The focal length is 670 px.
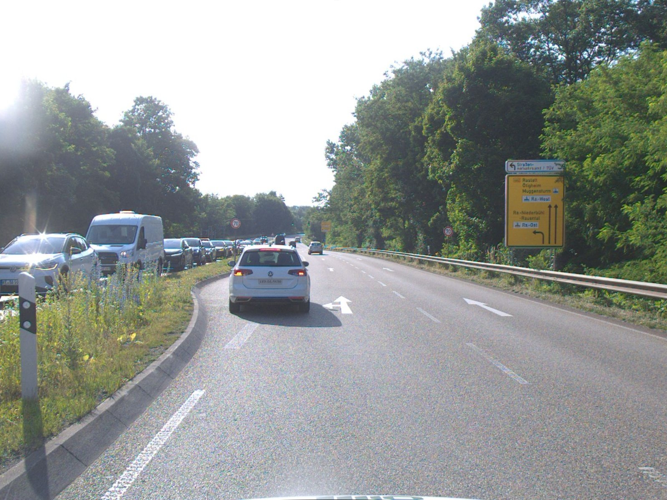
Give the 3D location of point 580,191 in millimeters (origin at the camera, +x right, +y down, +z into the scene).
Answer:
(11507, -2589, 31394)

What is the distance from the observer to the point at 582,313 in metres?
15.2

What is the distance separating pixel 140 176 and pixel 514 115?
51819 millimetres

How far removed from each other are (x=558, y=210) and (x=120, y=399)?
25697 millimetres

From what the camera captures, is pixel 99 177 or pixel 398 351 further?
pixel 99 177

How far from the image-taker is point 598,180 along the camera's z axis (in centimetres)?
2716

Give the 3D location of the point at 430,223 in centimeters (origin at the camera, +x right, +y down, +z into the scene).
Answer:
(709, -187, 4904)

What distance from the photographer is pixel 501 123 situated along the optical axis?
38866mm

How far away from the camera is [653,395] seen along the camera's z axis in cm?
699

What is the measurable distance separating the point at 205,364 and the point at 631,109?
1020 inches

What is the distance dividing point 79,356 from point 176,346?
154cm

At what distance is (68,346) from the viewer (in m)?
7.87

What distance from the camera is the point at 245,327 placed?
1221 centimetres

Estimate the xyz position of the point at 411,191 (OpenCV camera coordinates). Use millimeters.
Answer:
(6425, -4551, 55195)

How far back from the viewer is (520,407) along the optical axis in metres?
6.33

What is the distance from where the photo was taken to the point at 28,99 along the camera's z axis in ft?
143

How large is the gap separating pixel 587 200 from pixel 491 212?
10693mm

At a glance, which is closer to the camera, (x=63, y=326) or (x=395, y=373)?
(x=395, y=373)

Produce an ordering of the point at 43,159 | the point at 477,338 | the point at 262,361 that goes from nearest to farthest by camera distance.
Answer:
the point at 262,361 → the point at 477,338 → the point at 43,159

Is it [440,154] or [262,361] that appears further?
[440,154]

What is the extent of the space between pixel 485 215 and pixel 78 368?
37546 mm

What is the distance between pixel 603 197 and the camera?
27080mm

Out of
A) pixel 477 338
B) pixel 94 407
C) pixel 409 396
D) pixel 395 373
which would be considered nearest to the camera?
pixel 94 407
